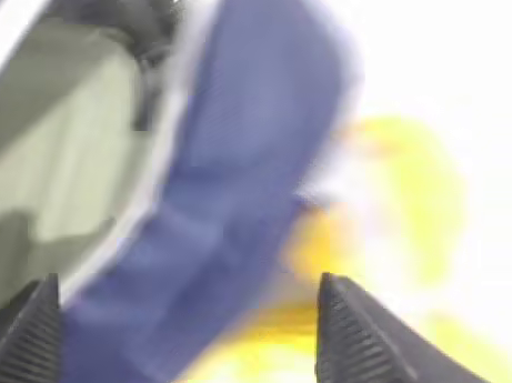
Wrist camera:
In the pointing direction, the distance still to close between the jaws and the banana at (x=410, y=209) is 84 mm.
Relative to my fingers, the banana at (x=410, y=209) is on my right.
